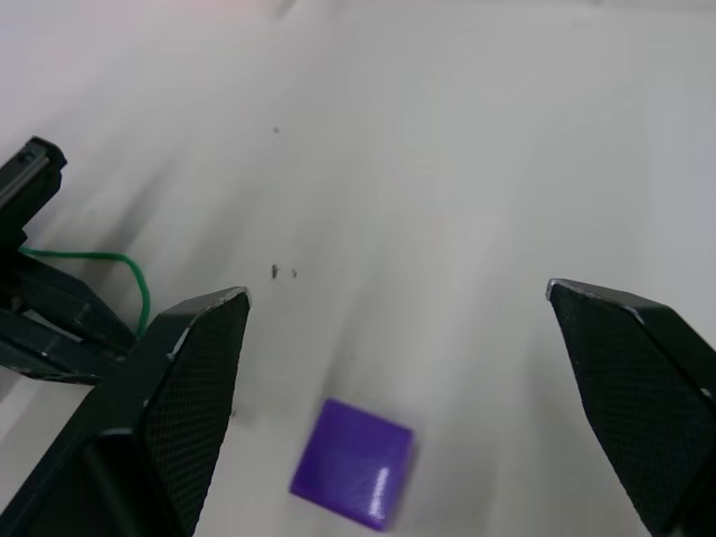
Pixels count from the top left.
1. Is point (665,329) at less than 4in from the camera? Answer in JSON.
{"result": true}
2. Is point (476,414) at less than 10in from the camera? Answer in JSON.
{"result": true}
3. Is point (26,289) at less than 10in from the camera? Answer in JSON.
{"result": true}
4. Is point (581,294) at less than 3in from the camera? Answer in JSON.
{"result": false}
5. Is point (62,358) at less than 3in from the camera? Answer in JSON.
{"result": false}
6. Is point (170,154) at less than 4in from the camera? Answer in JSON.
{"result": false}
